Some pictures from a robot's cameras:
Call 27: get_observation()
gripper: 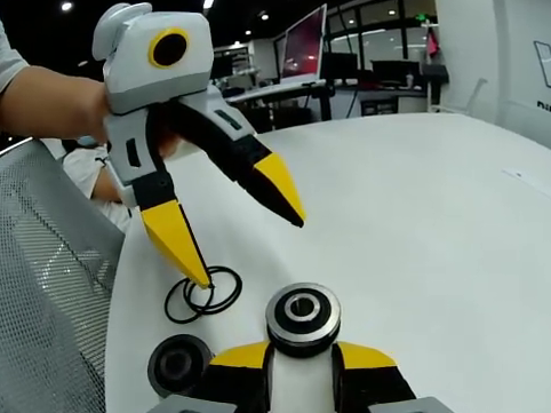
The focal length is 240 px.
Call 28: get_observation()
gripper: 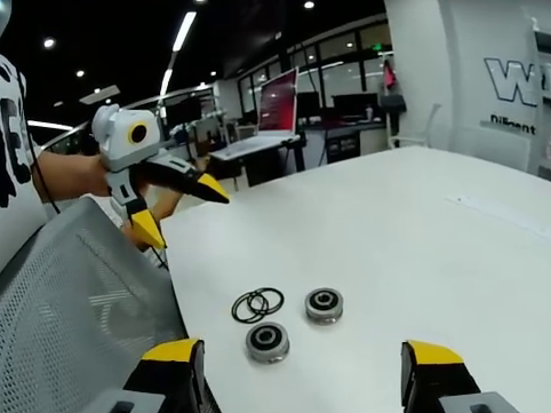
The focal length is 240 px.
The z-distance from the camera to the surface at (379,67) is 273.6 cm.
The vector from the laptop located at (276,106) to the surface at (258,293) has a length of 74.9 cm.
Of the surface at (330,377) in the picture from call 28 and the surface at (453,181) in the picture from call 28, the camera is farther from the surface at (453,181) in the picture from call 28.
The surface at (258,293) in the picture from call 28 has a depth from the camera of 29.0 cm.
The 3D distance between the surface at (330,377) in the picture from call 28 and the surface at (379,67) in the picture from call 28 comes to 358.3 cm.
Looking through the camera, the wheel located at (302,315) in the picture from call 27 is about 11.8 cm away.
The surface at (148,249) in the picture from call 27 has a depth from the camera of 22.7 cm.
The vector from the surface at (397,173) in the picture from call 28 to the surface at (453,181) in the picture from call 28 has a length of 17.6 cm.
